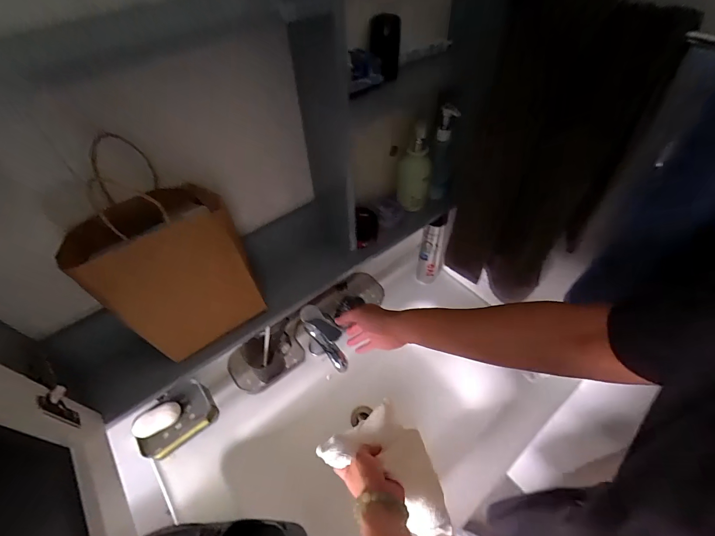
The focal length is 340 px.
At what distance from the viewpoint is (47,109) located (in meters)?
0.446

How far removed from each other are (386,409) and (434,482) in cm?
13.1

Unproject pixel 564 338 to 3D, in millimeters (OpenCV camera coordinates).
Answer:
(253, 86, 419)

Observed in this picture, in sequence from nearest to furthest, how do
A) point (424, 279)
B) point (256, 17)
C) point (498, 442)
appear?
point (256, 17)
point (498, 442)
point (424, 279)

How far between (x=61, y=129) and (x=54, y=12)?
14.4 cm

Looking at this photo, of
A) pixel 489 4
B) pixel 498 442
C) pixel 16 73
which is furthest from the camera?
pixel 498 442

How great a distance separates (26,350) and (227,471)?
416 millimetres

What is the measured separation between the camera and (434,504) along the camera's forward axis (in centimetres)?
52.1

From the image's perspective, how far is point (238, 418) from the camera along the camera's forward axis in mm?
715

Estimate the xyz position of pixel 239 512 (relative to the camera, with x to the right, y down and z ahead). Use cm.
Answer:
(-22.5, 46.8, 65.4)

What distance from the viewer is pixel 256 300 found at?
0.526 metres

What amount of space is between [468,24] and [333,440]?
0.717 m

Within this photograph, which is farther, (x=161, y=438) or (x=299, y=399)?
(x=299, y=399)

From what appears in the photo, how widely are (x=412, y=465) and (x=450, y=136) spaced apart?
22.74 inches

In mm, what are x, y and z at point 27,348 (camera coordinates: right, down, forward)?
(-420, 102, 438)

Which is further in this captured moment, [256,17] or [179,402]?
[179,402]

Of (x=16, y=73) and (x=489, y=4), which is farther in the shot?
(x=489, y=4)

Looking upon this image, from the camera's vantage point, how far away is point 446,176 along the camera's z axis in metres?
0.649

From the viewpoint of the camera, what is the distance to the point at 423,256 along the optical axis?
865mm

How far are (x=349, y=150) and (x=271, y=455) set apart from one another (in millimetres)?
645

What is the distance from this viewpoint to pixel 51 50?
1.330 feet

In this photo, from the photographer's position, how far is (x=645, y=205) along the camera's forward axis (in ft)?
1.406

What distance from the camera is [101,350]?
1.693 ft
